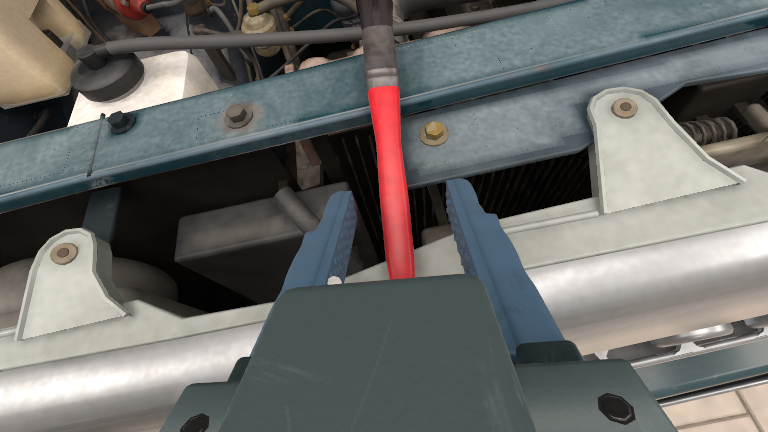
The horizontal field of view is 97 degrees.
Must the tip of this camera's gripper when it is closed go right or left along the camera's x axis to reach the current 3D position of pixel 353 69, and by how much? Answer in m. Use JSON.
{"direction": "left", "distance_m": 0.027}

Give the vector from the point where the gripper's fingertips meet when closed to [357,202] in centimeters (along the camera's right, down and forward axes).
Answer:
(-4.0, -0.9, 24.3)

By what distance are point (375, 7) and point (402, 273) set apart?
0.486 feet

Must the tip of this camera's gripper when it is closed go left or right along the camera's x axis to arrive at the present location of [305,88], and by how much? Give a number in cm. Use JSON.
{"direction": "left", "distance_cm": 5.5}

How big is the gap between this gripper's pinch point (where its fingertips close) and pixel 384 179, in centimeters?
1.3

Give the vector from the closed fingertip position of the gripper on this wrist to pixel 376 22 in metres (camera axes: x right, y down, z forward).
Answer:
(-0.012, -0.100, 0.021)

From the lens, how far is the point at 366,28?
18.9cm

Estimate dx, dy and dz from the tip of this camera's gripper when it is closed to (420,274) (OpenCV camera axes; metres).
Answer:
(0.010, 0.037, 0.003)

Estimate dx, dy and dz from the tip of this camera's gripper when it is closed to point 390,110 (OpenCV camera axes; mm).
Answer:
(-5, -47, 9)

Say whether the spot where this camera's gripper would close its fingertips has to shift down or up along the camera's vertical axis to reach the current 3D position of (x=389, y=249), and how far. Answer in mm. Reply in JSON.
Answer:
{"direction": "down", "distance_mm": 24}

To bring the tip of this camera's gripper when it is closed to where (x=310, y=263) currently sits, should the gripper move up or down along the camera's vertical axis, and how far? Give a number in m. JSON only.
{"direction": "down", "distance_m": 0.023}

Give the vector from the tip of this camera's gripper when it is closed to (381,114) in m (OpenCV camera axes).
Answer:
(-0.009, -0.045, 0.008)

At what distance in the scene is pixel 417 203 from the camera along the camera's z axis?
0.440 meters

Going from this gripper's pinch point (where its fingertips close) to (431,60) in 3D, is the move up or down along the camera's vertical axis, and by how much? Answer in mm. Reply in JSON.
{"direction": "up", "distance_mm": 85}

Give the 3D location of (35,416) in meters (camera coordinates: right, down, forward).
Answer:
(-0.172, 0.099, 0.168)

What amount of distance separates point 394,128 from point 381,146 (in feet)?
0.039

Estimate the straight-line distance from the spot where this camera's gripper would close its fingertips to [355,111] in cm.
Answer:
6.2

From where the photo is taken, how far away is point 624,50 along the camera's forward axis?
0.190m

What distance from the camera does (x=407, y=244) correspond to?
16.3cm
